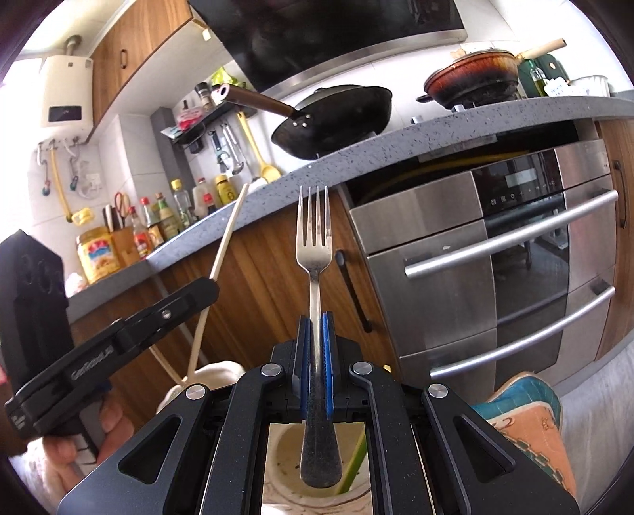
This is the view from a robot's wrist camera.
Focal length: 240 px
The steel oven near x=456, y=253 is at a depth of 0.298 m.
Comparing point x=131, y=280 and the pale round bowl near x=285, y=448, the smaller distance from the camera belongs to the pale round bowl near x=285, y=448.
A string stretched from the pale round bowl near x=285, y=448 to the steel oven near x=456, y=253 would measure 0.304 m.
